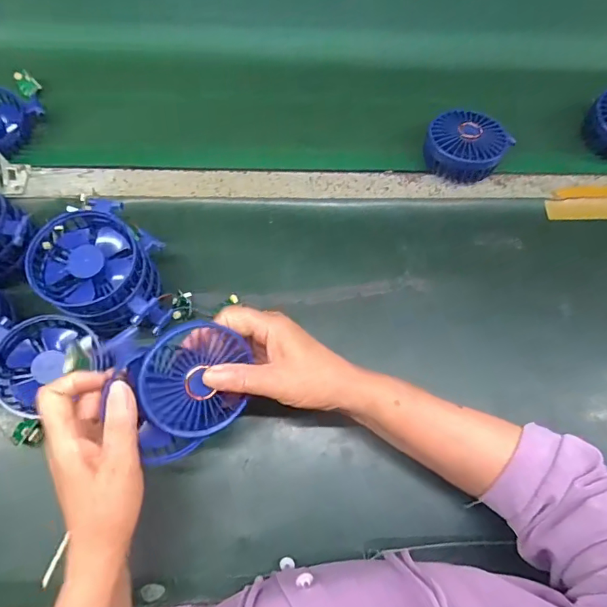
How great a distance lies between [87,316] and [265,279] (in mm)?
178

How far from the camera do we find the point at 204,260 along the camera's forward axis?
502 millimetres

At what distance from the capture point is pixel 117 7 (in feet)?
2.184

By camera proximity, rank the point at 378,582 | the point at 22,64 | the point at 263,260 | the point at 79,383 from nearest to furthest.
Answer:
the point at 378,582 < the point at 79,383 < the point at 263,260 < the point at 22,64

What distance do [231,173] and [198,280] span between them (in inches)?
5.41

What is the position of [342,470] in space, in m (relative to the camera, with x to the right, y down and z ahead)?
(0.037, 0.157, 0.431)

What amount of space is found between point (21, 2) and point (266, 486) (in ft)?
2.391

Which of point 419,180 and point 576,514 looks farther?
point 419,180

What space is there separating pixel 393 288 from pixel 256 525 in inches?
10.71

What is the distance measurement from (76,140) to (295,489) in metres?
0.620

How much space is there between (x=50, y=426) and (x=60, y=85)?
58.0 centimetres

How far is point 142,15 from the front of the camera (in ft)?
2.207

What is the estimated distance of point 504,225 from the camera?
1.673 feet

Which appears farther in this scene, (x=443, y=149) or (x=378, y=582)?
(x=443, y=149)

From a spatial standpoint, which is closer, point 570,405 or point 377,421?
point 377,421

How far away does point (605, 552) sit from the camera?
0.297 metres

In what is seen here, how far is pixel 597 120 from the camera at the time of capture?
0.545 m

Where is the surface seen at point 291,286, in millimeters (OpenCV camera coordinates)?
(-13, -18, 489)

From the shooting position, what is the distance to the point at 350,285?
0.498 m

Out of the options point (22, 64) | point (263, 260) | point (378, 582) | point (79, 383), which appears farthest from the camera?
point (22, 64)

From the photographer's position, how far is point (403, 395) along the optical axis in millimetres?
360

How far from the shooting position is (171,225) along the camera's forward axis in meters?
0.508

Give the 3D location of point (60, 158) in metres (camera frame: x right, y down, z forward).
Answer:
(-0.377, -0.225, 0.711)
